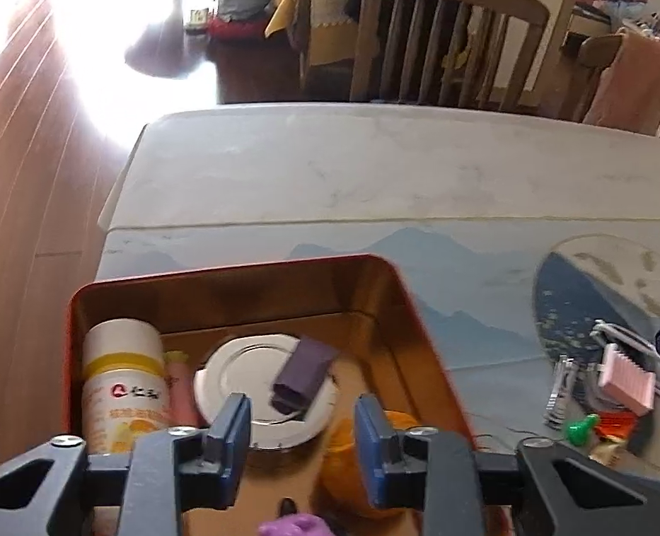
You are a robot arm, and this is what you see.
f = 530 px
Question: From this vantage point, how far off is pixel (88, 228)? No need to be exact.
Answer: ~143 centimeters

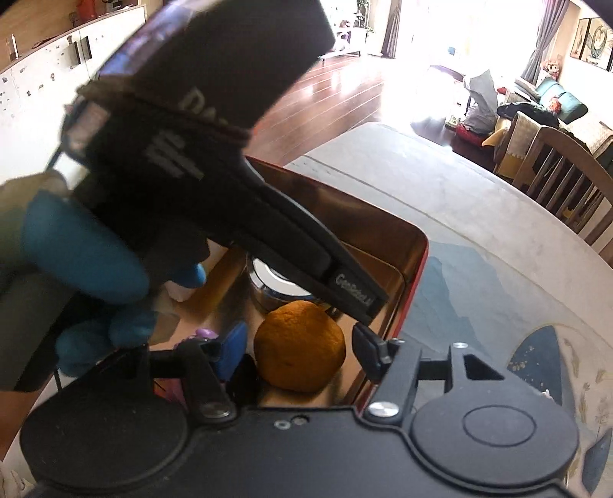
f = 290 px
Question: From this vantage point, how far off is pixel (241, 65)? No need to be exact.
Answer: ~6 centimeters

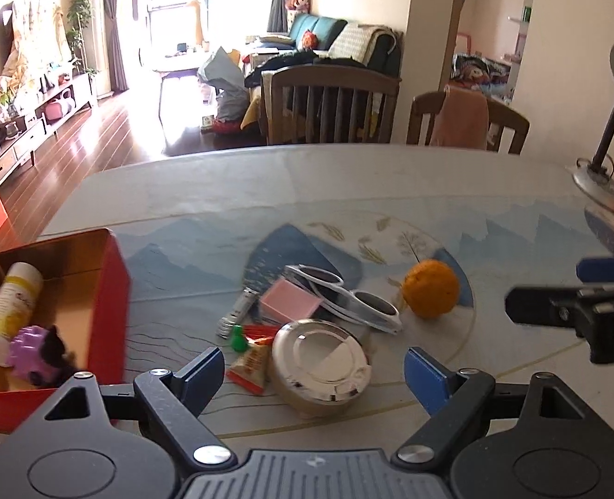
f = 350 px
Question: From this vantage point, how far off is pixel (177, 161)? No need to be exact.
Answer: ~55 centimeters

